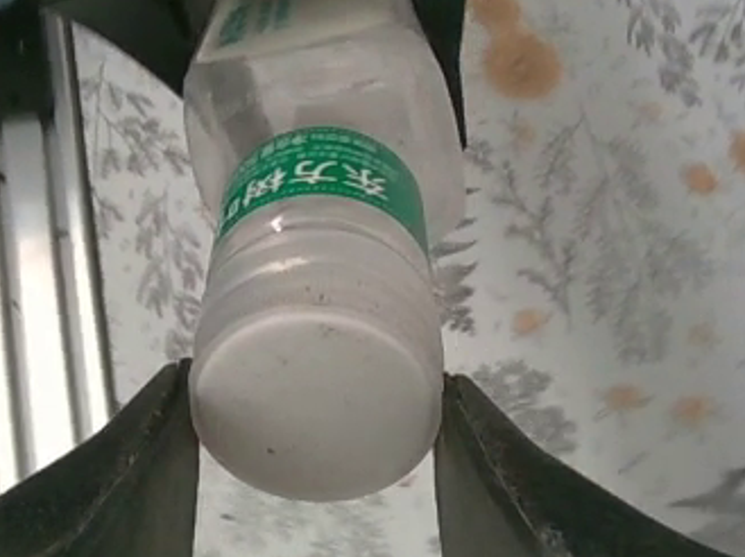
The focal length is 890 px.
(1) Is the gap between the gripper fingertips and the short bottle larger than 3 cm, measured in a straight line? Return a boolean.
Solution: True
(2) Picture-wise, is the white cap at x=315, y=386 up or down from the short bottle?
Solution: down
